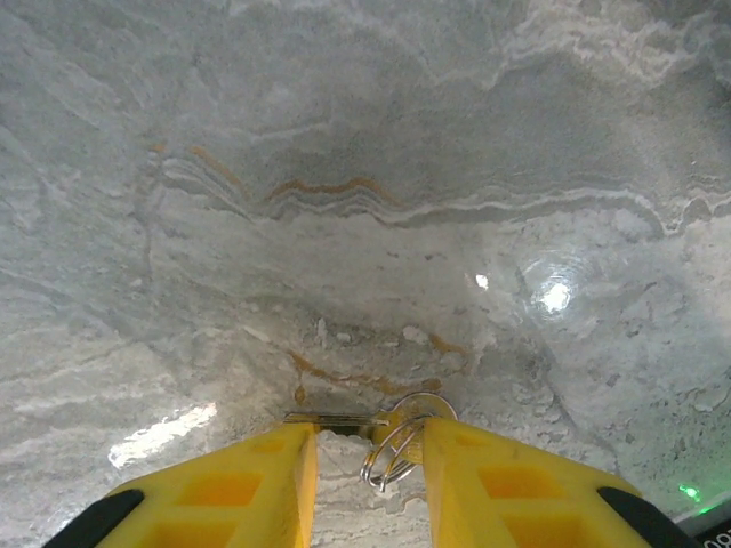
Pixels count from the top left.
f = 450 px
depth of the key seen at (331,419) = 101 millimeters
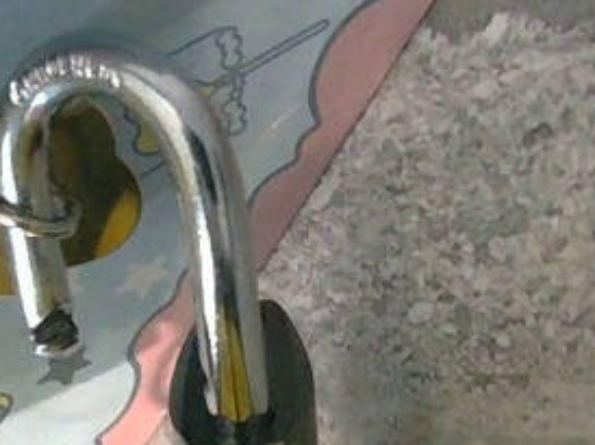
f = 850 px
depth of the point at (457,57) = 97 millimeters
